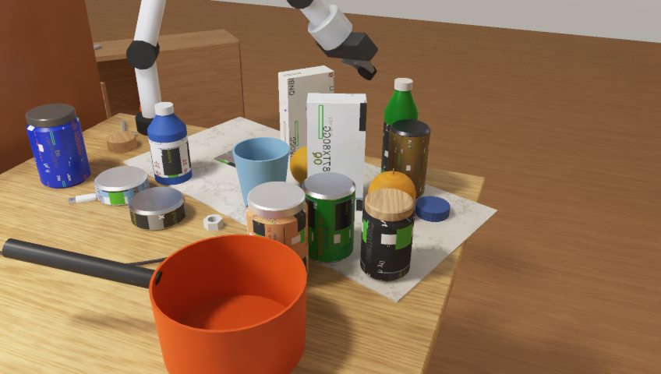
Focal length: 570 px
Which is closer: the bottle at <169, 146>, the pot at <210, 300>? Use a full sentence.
Comparing the bottle at <169, 146> with the pot at <210, 300>, the nearer to the camera is the pot.

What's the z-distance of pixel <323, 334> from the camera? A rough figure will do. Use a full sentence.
From the viewpoint of this photo, pixel <323, 334> is 68 centimeters away.

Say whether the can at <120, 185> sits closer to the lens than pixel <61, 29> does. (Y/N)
Y

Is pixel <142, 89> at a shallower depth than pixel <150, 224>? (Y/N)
N

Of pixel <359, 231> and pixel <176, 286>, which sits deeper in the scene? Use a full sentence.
Of the pair pixel <359, 231> and pixel <176, 286>, the one farther out is pixel <359, 231>.

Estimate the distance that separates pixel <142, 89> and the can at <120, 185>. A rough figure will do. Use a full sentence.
The segment joining pixel <142, 89> and the can at <120, 185> has a length of 30 centimeters.

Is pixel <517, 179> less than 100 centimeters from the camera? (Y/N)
N

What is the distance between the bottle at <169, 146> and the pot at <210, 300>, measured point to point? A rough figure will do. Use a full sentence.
As the crow flies, the bottle at <169, 146> to the pot at <210, 300> is 34 centimeters.

